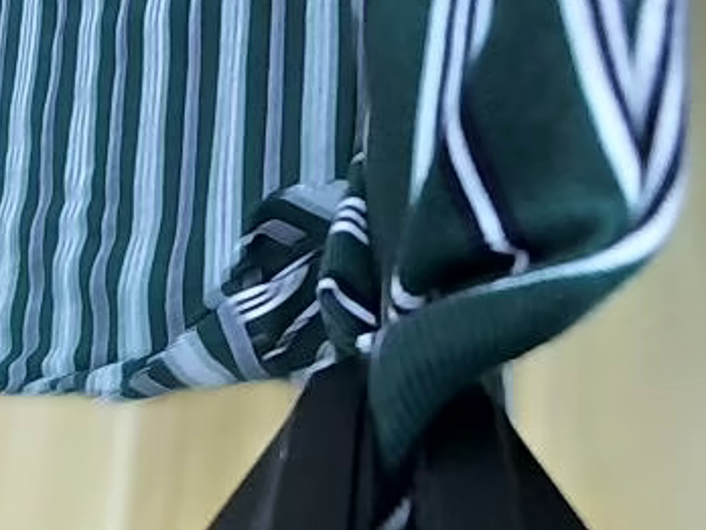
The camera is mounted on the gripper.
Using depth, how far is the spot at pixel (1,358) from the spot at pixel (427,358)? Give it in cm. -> Roughly 24.3 centimeters.
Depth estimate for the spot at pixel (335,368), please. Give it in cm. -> Roughly 7.9 centimeters.
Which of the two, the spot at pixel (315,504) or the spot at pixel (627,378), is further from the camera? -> The spot at pixel (627,378).
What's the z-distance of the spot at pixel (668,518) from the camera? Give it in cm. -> Roughly 15.3 centimeters.
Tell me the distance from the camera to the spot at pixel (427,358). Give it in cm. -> Roughly 6.9 centimeters.
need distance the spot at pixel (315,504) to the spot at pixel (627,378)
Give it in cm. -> Roughly 13.1 centimeters.
